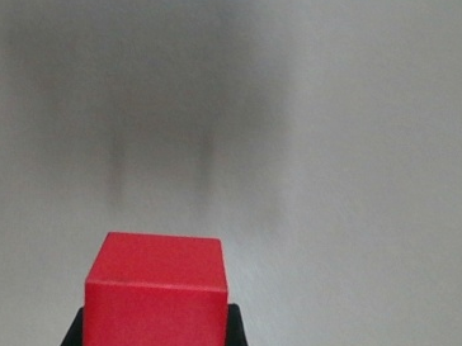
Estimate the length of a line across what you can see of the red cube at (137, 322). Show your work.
Physical size ≈ 3.4 cm
Opposite edges: (85, 319), (225, 327)
Size in pixels = √((225 − 85)² + (327 − 319)²) = 140 px
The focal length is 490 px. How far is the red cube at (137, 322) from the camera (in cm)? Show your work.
Depth = focal length × physical size ÷ size in pixels = 490 × 3.4 ÷ 140 = 11.9 cm
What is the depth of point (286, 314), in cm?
25.0
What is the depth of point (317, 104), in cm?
24.6
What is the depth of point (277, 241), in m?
0.249
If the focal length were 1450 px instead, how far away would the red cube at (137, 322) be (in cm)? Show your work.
Depth = focal length × physical size ÷ size in pixels = 1450 × 3.4 ÷ 140 = 35.2 cm
